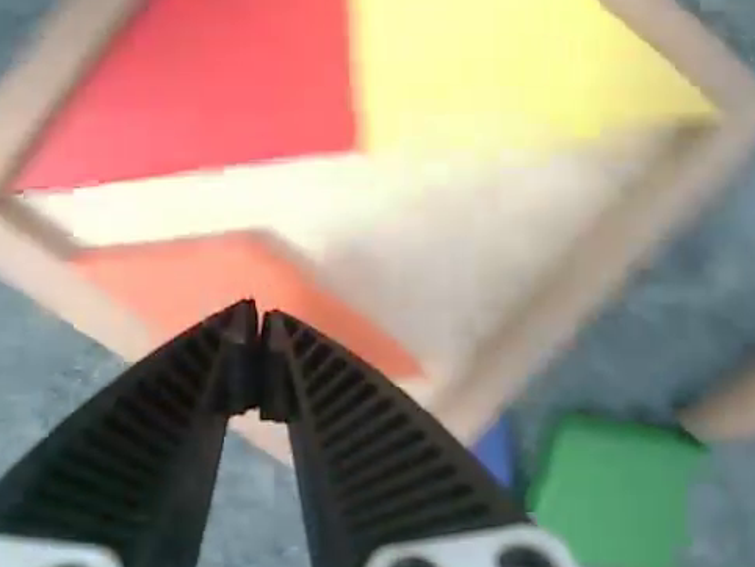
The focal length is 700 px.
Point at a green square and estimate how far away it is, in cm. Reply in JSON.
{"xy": [610, 489], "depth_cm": 15.8}
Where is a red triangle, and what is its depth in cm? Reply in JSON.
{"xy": [227, 71], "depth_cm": 13.6}
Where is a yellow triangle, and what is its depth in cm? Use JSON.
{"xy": [484, 50], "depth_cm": 13.5}
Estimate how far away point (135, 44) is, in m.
0.136
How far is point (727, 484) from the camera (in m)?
0.166
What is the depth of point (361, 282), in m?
0.151
